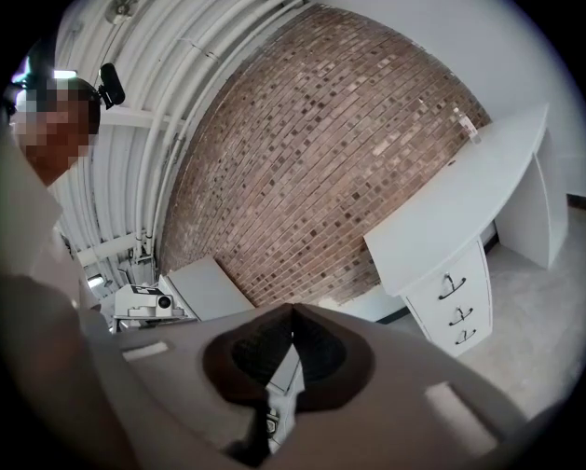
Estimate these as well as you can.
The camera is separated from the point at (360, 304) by 1.007 metres.
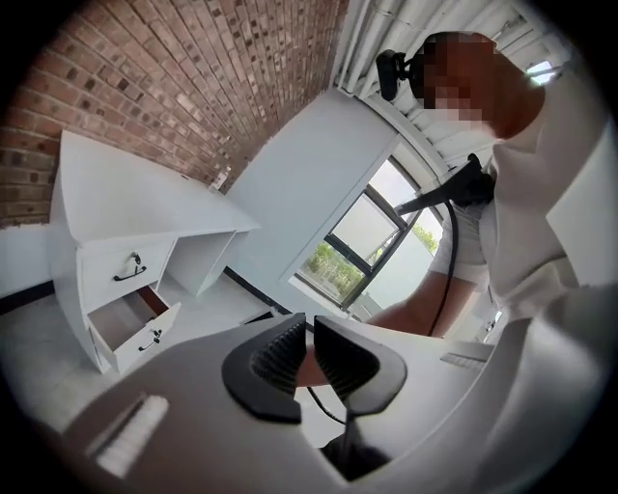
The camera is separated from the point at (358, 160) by 1.509 metres.
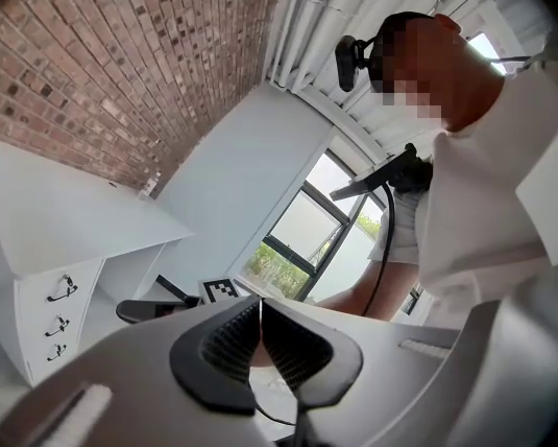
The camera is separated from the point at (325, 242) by 2.210 metres.
